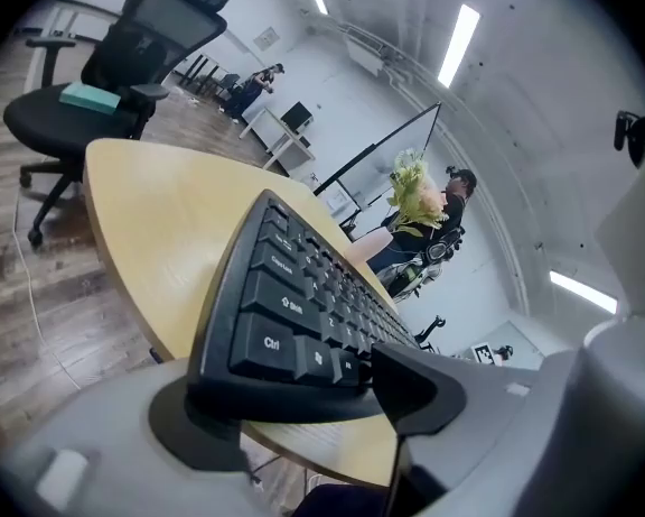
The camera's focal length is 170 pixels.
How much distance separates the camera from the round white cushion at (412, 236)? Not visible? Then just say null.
null
Find a keyboard. Give the pixel, then the depth in meters. Not visible? Then just say null.
(284, 317), 0.077 metres
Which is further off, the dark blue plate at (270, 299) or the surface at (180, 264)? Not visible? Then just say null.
null
